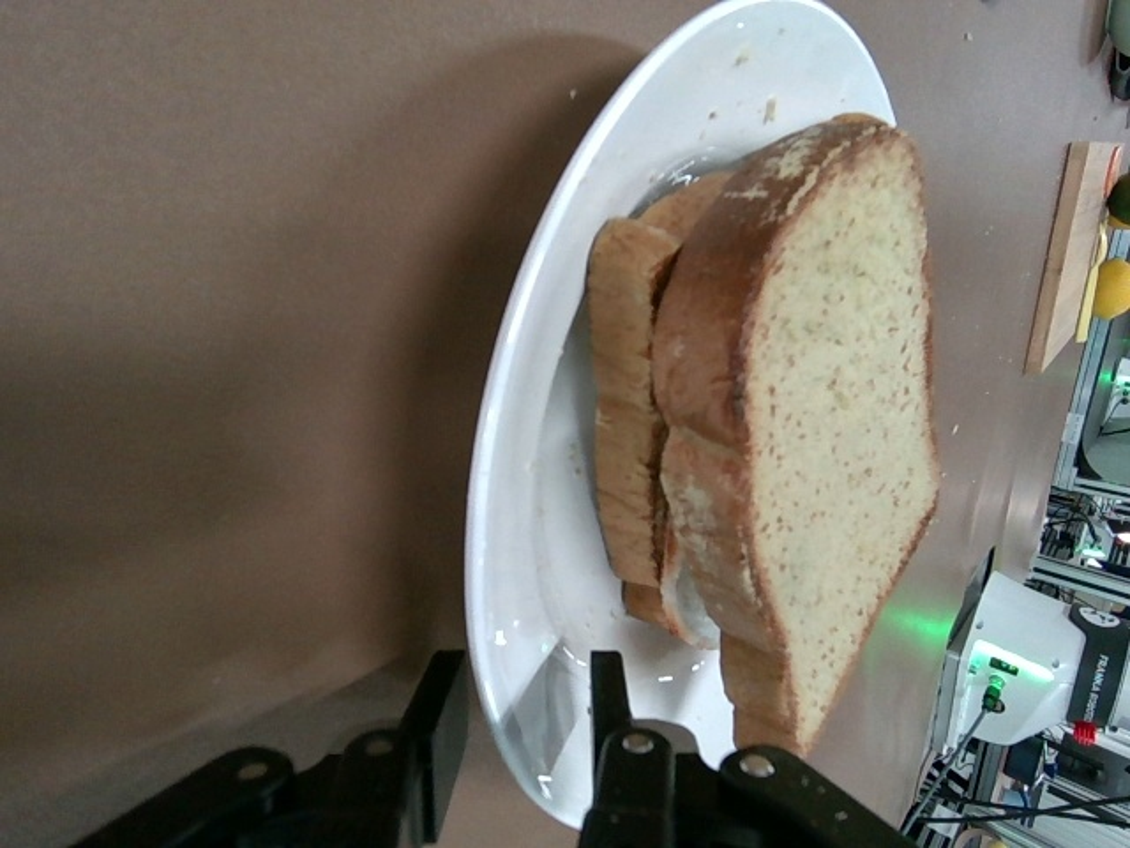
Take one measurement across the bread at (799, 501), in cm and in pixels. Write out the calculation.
True size ≈ 14.7 cm
Endpoints: (780, 142), (812, 744)
Size in pixels = √((812 - 780)² + (744 - 142)²) = 603 px
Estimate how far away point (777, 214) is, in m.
0.13
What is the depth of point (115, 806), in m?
0.11
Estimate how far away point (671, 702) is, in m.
0.22
